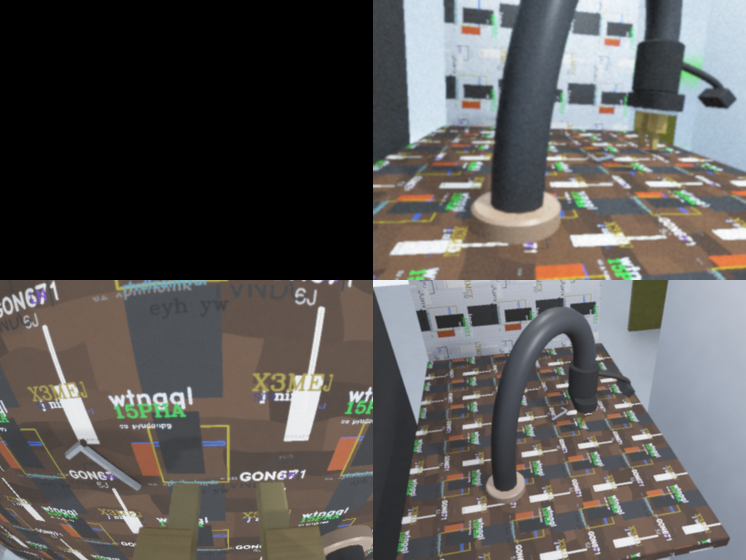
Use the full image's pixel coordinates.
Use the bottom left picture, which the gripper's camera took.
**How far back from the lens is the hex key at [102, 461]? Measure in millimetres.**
Seen from the camera, the hex key at [102, 461] lies at a depth of 192 millimetres.

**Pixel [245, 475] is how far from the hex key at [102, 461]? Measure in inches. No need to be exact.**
As the crow flies, the hex key at [102, 461] to pixel [245, 475] is 4 inches.

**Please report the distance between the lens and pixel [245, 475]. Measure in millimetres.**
Pixel [245, 475] is at a depth of 196 millimetres.

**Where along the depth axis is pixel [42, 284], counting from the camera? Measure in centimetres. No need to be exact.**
The distance from the camera to pixel [42, 284] is 11 centimetres.

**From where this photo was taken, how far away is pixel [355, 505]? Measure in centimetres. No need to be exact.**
From where the picture was taken, pixel [355, 505] is about 22 centimetres away.

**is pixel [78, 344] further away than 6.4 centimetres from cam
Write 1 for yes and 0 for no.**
1

